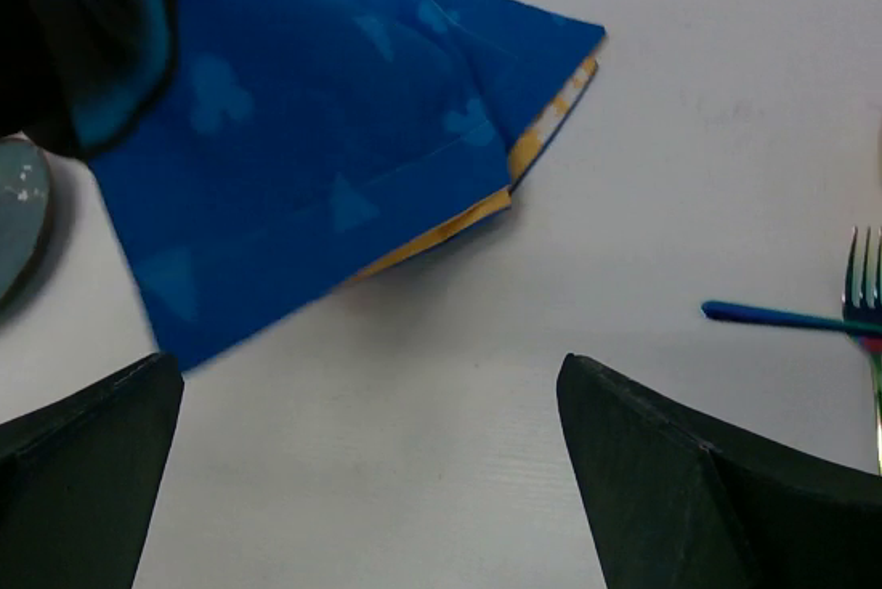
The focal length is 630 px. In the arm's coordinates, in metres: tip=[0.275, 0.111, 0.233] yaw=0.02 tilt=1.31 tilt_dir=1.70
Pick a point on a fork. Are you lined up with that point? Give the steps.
Fork: at (860, 300)
Going straight down, the gripper lands at: (537, 481)
Gap right in the picture ≈ 0.170 m
Gap up in the picture ≈ 0.078 m
Picture right, in the arm's axes = (cos(yaw), sin(yaw)) = (cos(0.02), sin(0.02)) = (1.000, 0.020)
Picture up, in the arm's axes = (-sin(yaw), cos(yaw)) = (-0.020, 1.000)
Move = gap right × picture right + gap up × picture up = 0.170 × (1.000, 0.020) + 0.078 × (-0.020, 1.000) = (0.168, 0.081) m
Goal = tip + move = (0.275, 0.111) + (0.168, 0.081) = (0.443, 0.192) m
Length of the move = √(0.168² + 0.081²) = 0.187 m
Lined up (within 0.02 m)? 0.187 ≥ 0.02, so no
